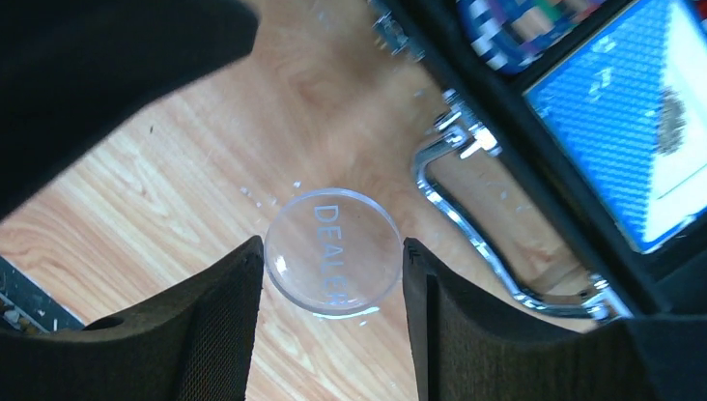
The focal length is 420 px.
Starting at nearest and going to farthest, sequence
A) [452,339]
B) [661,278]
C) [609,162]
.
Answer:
[452,339]
[609,162]
[661,278]

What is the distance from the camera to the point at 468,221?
199 millimetres

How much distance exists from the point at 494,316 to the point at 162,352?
5.9 centimetres

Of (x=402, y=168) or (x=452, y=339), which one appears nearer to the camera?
(x=452, y=339)

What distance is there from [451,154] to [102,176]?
16.7cm

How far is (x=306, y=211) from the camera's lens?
0.491 ft

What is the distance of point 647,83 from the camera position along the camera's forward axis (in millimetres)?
159

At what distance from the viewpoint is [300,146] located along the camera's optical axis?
0.639ft

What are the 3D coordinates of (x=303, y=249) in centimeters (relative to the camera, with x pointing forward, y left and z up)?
(15.4, 1.8, -1.8)

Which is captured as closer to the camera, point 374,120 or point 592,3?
point 592,3

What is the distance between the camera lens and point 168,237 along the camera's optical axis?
20.7 centimetres

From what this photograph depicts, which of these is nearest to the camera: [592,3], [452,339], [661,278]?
[452,339]

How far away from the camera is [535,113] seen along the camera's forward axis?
0.534ft

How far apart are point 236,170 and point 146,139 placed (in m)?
0.044

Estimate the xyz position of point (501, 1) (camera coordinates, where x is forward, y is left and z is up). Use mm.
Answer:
(141, -51, 69)

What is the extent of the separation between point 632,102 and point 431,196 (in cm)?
8.8

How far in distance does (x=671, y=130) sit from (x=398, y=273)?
124 mm

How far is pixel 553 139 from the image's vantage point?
0.166 m

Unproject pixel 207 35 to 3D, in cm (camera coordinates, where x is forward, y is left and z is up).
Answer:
(7.4, 2.6, 3.0)

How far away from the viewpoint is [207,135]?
193 millimetres

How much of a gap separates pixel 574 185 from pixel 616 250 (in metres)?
0.033

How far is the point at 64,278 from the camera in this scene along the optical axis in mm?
213

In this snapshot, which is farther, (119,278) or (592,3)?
(119,278)
